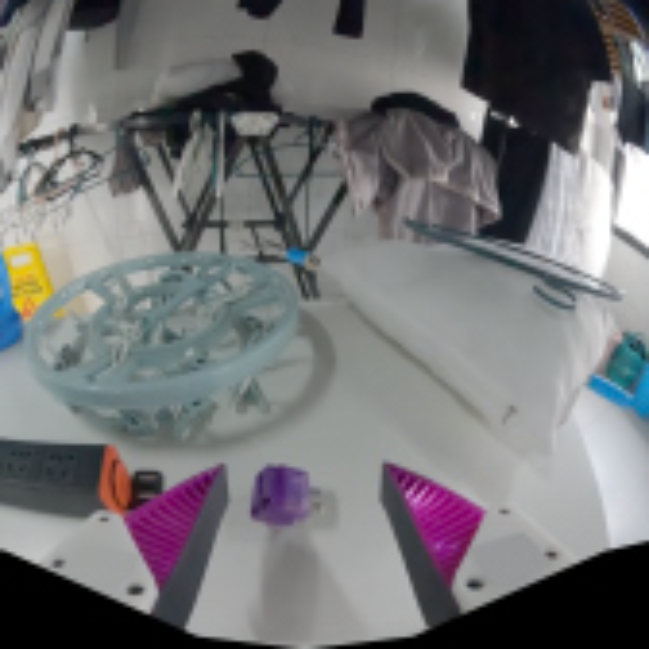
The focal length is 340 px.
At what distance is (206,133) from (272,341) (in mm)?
797

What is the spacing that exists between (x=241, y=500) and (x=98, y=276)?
1.202 ft

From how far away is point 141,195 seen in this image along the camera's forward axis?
1.255 metres

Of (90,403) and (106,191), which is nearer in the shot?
(90,403)

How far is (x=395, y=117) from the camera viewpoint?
849mm

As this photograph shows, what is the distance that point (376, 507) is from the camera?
0.779ft

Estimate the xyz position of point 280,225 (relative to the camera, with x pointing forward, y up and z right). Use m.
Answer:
(1.412, 0.428, -0.187)

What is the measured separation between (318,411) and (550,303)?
0.878 feet

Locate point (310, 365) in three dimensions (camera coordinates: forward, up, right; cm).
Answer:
(39.0, -4.7, -1.5)

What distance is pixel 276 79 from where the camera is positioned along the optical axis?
0.903 metres

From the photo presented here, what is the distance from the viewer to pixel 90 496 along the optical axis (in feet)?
0.530

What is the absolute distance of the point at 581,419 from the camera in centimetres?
35.5

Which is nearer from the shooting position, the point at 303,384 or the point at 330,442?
the point at 330,442

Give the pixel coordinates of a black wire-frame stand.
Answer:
[229, 175]

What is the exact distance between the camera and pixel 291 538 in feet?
0.674

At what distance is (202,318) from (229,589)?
275 millimetres

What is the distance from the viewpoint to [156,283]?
40.8cm
